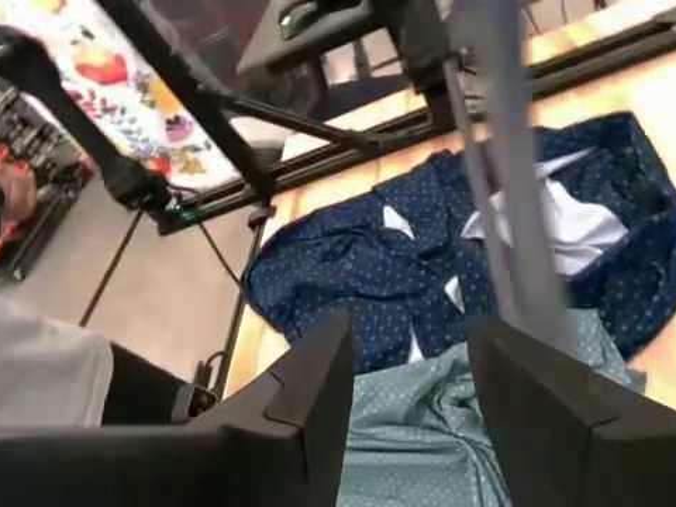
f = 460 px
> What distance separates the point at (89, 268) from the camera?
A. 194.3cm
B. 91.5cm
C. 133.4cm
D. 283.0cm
D
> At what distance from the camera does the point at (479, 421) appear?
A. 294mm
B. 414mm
B
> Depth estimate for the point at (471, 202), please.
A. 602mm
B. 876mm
A
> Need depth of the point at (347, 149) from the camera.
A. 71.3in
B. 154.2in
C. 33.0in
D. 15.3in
C
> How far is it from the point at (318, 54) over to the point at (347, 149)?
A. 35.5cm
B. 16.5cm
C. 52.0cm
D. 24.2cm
A
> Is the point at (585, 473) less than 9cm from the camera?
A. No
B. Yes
B
